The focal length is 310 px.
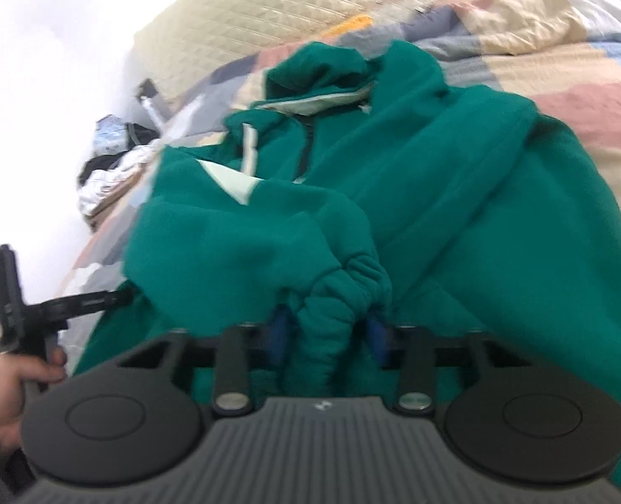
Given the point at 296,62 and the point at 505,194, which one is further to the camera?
the point at 296,62

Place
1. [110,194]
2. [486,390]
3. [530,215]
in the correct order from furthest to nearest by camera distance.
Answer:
[110,194]
[530,215]
[486,390]

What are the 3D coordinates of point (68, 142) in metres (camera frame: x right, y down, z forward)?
(-1.284, -0.560, 1.243)

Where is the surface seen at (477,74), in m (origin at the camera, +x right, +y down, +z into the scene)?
(0.279, -0.299, 0.420)

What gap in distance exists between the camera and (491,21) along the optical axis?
1.475 ft

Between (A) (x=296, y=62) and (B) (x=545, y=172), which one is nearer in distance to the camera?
(B) (x=545, y=172)

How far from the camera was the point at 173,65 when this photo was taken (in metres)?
1.11

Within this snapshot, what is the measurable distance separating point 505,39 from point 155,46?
132.9 centimetres

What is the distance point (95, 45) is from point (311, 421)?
190.0cm

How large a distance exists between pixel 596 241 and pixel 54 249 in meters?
1.77

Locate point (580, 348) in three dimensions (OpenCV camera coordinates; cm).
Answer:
(13.5, 5.0, 11.2)

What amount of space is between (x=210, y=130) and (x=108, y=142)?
3.107ft

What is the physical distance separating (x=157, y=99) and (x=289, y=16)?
81.3cm

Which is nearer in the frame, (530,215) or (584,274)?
(584,274)

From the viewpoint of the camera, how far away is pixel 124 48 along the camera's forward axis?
113.5cm

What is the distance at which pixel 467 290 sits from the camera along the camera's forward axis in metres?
0.17

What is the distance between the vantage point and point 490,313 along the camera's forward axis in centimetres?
15.6

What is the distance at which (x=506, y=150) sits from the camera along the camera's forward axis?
21.2 cm

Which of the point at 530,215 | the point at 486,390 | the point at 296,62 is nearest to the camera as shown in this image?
the point at 486,390

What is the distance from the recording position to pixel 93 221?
1306mm

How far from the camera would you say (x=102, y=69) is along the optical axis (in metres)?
1.22

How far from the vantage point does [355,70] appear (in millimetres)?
429

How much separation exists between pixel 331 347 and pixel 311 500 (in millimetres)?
93
